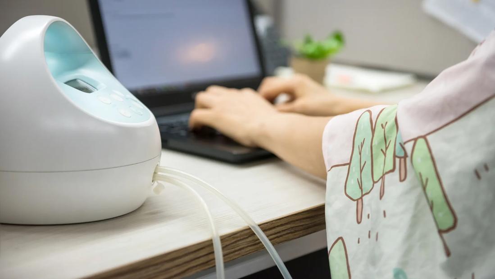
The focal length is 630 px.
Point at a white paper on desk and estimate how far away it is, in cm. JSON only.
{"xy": [365, 79], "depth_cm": 129.2}
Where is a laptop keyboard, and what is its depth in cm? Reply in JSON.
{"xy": [183, 127], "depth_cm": 90.6}
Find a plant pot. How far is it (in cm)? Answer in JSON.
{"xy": [310, 67], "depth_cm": 125.4}
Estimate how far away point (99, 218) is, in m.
0.634
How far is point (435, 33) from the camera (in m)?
1.337
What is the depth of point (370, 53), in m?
1.512
